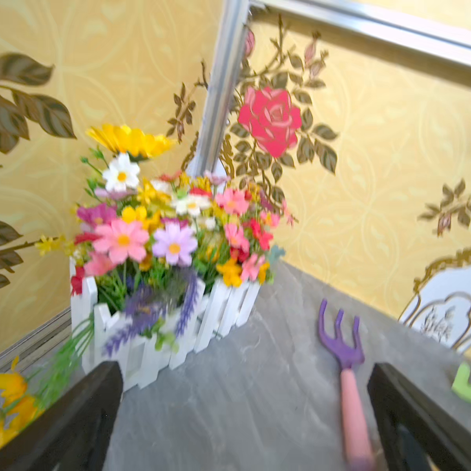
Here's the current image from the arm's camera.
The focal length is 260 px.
How much reach is still needed along the approach axis to get level with the purple fork @ (341, 342) (cm)? Answer in JSON.
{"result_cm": 21.9}
hmm, the purple fork @ (341, 342)... left of my hand or right? Answer in JSON.
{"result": "right"}
From the wrist camera view, is the white flower box @ (147, 354) on the gripper's left side? Answer in JSON.
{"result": true}
Tell me whether the jaws would still fall short of the white flower box @ (147, 354) once pushed 14 centimetres along their axis. Answer in JSON.
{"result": false}
